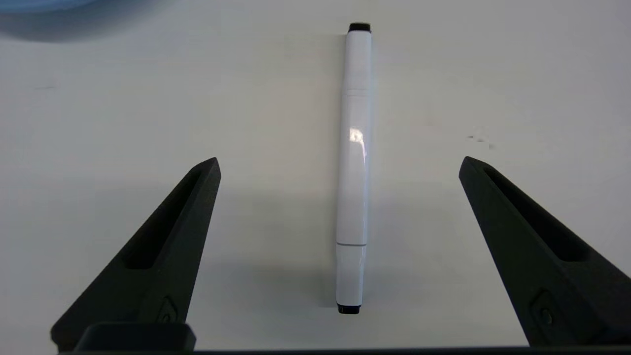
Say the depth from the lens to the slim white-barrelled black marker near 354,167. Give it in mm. around 176 mm
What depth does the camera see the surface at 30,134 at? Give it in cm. around 18.6 cm
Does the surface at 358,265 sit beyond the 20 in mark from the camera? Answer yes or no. no
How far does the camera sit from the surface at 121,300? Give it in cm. around 6.4 cm
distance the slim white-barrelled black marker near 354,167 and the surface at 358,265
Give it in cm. around 5.3 cm
